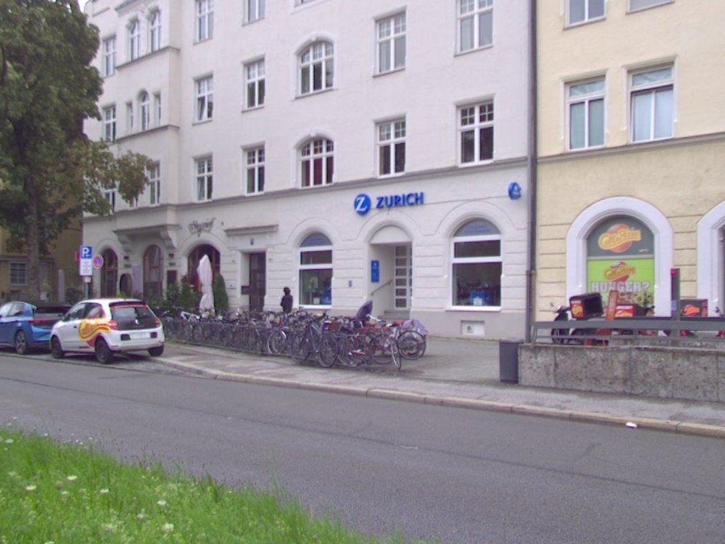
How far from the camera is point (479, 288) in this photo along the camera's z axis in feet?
87.4

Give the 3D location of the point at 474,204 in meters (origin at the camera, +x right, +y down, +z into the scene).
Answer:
(3.46, -2.04, 21.86)

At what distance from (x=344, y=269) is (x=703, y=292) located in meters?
11.9

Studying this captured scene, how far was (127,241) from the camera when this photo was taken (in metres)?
33.6

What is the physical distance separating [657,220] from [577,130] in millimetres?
3411

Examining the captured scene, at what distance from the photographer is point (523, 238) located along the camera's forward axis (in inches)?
819

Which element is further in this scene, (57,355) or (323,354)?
(57,355)

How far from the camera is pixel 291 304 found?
23141 millimetres

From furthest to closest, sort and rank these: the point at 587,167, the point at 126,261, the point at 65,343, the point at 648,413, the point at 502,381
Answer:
the point at 126,261 > the point at 587,167 > the point at 65,343 > the point at 502,381 > the point at 648,413

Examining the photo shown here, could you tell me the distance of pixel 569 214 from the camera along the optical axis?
19.9 metres

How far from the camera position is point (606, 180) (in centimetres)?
1926

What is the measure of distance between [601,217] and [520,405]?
1064 centimetres

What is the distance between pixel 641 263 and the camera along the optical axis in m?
18.8

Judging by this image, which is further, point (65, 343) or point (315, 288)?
point (315, 288)

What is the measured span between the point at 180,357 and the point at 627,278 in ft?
39.8

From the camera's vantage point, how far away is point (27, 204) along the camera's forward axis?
84.4 ft

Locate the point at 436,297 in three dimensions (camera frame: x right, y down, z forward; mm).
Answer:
(2375, 796, 22606)

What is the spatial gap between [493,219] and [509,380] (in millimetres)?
10316

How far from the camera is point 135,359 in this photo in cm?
1843

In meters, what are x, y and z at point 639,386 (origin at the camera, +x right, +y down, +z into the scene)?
(4.08, 1.63, 10.43)

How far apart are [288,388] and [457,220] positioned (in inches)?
444

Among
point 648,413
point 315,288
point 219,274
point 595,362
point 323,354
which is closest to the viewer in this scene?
point 648,413

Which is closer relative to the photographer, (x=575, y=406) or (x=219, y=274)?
(x=575, y=406)
